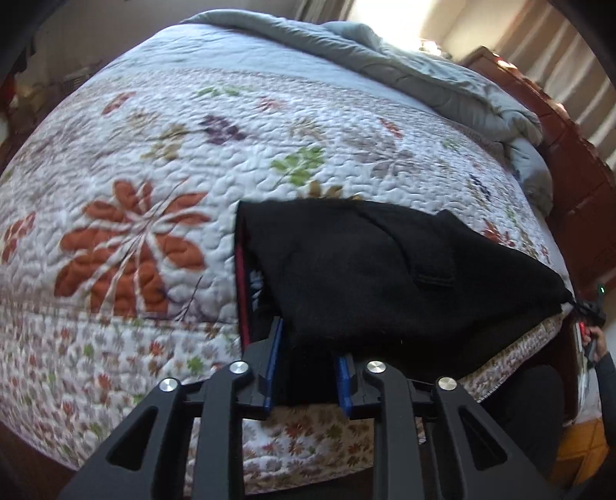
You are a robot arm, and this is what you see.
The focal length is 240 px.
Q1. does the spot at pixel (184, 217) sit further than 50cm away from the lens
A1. no

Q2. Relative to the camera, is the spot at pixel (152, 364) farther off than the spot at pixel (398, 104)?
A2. no

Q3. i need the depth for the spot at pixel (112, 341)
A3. about 13.9cm

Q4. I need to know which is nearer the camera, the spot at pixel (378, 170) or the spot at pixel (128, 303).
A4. the spot at pixel (128, 303)

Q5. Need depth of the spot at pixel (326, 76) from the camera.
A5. about 58.9cm

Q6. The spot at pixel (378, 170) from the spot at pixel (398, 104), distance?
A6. about 48.7cm

